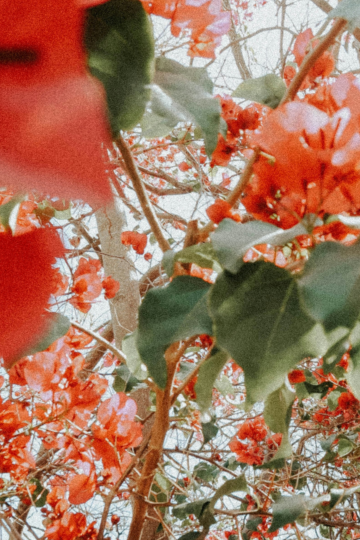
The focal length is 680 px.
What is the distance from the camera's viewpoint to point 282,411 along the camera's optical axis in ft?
2.01

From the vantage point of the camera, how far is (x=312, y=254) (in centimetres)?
37

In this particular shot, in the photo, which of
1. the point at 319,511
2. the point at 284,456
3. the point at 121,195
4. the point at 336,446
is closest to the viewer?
the point at 121,195

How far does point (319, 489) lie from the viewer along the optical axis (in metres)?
2.28

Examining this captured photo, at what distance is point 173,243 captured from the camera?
1.72m

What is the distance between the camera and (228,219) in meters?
0.45

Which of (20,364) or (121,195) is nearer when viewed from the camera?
(121,195)

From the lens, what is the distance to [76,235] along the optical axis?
96.8 inches

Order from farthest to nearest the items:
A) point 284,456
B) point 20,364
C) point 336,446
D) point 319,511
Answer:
point 336,446 > point 319,511 > point 20,364 > point 284,456

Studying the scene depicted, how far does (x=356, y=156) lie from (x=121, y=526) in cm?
220

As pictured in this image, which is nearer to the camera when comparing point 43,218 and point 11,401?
point 11,401

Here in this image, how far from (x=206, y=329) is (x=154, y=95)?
16 centimetres

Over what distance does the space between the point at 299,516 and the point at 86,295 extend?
632 mm

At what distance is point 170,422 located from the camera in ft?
3.39

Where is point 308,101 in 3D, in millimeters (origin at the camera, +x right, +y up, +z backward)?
(106, 137, -562)

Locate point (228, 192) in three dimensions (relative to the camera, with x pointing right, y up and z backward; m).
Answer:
(0.08, 0.12, -1.09)

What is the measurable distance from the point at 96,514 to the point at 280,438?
1.42 metres

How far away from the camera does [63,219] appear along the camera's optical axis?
1695 mm

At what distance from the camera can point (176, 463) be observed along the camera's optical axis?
4.84ft

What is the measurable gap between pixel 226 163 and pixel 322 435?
5.92ft

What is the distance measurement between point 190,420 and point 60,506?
432mm

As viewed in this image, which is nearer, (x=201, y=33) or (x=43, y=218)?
(x=201, y=33)

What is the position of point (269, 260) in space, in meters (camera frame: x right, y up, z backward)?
(0.07, 0.01, -0.51)
